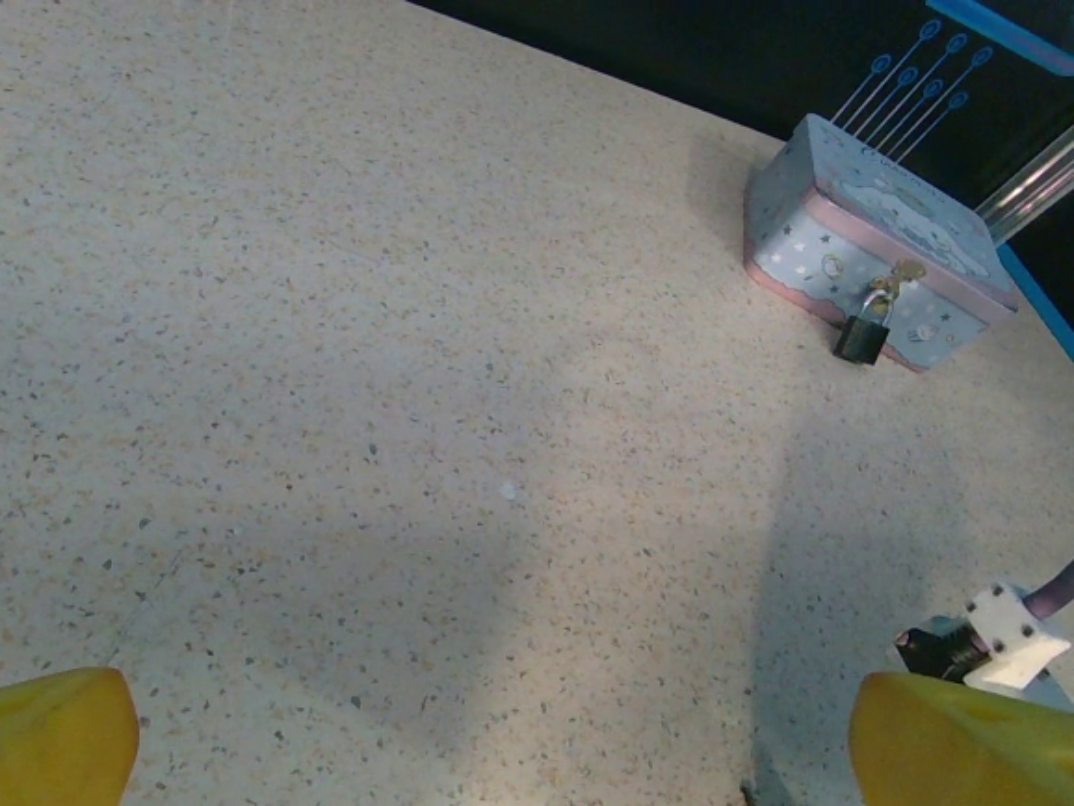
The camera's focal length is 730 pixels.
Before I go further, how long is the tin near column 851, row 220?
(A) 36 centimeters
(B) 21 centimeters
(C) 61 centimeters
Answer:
B
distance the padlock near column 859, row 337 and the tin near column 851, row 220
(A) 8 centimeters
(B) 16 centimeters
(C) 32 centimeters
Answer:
A
